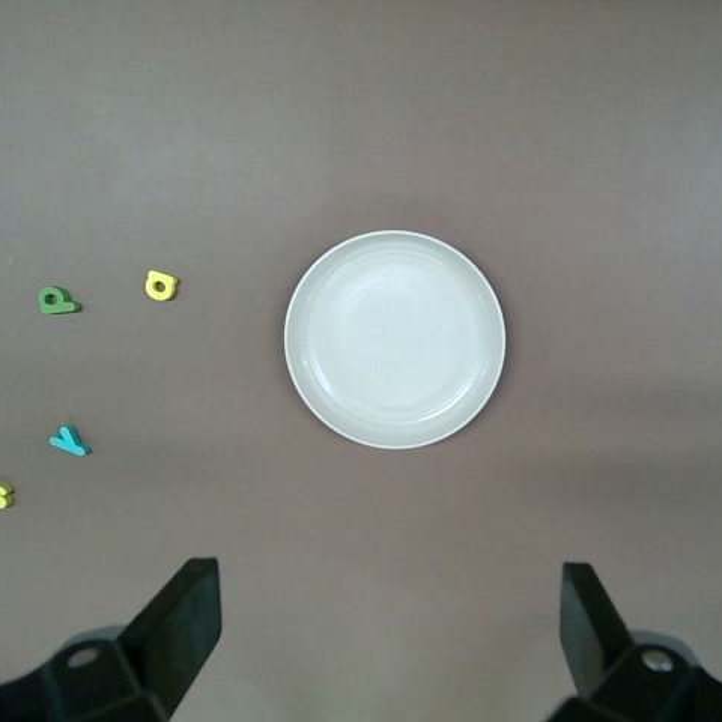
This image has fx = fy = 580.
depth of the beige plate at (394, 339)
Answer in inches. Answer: 21.4 in, roughly.
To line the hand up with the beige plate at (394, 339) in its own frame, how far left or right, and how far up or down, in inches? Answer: Go 0.9 in to the left and 1.5 in up.
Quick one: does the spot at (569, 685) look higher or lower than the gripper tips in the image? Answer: The spot at (569, 685) is lower in the image.
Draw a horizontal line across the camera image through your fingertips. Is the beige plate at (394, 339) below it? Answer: No.
